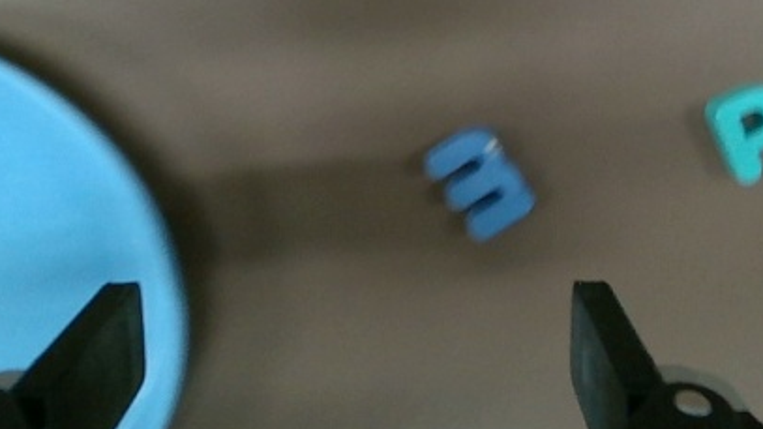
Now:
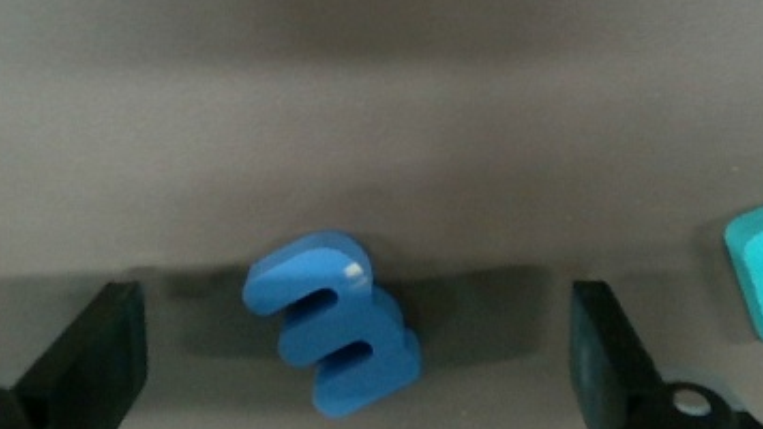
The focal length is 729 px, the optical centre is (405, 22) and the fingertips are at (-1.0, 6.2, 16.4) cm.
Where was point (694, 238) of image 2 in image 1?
[685, 113]
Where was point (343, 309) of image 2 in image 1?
[484, 171]
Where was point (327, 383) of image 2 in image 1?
[474, 220]
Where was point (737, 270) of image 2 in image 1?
[711, 130]
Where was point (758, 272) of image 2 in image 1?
[724, 129]
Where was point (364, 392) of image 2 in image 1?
[499, 222]
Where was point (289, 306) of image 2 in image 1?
[453, 172]
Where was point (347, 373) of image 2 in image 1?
[487, 212]
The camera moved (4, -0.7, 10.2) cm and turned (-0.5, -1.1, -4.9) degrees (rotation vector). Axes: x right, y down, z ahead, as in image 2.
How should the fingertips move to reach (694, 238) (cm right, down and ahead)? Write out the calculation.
Same point in image 1: (685, 113)
Lens distortion: small
Corrected for the turn = (685, 113) rotated by (0.5, 1.1, 4.9) degrees = (692, 132)
Shift in y = 132 − 238 = -106 px
Pixels from centre = 132 − 22 = 110 px
Depth = (focal length × move down − pixels from centre × move ahead) ÷ shift = (729 × (-0.7) − 110 × 10.2) ÷ (-106) = (-510.3 − 1122) ÷ (-106) = -1632.3 ÷ (-106) = 15.4 cm
Right of the camera = (x − centre x) × depth ÷ focal length = (694 − 405) × 15.4 ÷ 729 = 6.1 cm
Down from the camera = (y − centre y) × depth ÷ focal length = (238 − 22) × 15.4 ÷ 729 = 4.6 cm
Offset = (right, down, depth) − fingertips = (6.1, 4.6, 15.4) − (-1.0, 6.2, 16.4) = (7.1, -1.6, -1.0) cm
Between the fingers? no
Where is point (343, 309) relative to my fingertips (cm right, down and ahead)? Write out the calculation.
Same point in image 1: (484, 171)
Lens distortion: small
Corrected for the turn = (484, 171) rotated by (0.5, 1.1, 4.9) degrees = (485, 171)
Shift in x = 485 − 343 = 142 px
Pixels from centre = 485 − 405 = 80 px
Depth = (focal length × move right − pixels from centre × move ahead) ÷ shift = (729 × 4 − 80 × 10.2) ÷ 142 = (2916 − 816) ÷ 142 = 2100 ÷ 142 = 14.8 cm
Right of the camera = (x − centre x) × depth ÷ focal length = (343 − 405) × 14.8 ÷ 729 = -1.3 cm
Down from the camera = (y − centre y) × depth ÷ focal length = (309 − 22) × 14.8 ÷ 729 = 5.8 cm
Offset = (right, down, depth) − fingertips = (-1.3, 5.8, 14.8) − (-1.0, 6.2, 16.4) = (-0.3, -0.4, -1.6) cm
Between the fingers? yes
